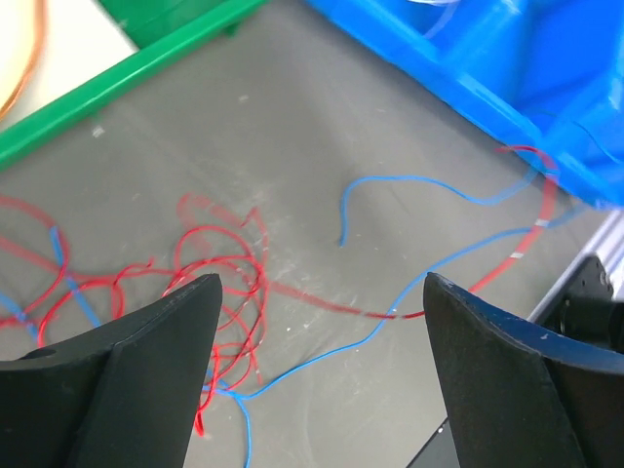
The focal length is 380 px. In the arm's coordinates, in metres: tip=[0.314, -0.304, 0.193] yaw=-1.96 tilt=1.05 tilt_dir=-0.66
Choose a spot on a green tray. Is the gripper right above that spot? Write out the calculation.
Green tray: at (55, 117)
Spot straight below the gripper: (228, 281)
Error right in the image ≈ -0.112 m
Error up in the image ≈ 0.089 m
Image right, in the arm's axes = (cos(yaw), sin(yaw)) = (cos(-1.96), sin(-1.96)) = (-0.379, -0.925)
Image up, in the arm's axes = (-sin(yaw), cos(yaw)) = (0.925, -0.379)
Move = error right * image right + error up * image up = -0.112 * (-0.379, -0.925) + 0.089 * (0.925, -0.379) = (0.125, 0.070) m
Goal = tip + move = (0.314, -0.304) + (0.125, 0.070) = (0.439, -0.234) m
Length of the move = sqrt(0.125^2 + 0.070^2) = 0.143 m
Lined up (within 0.02 m)? 0.143 >= 0.02, so no
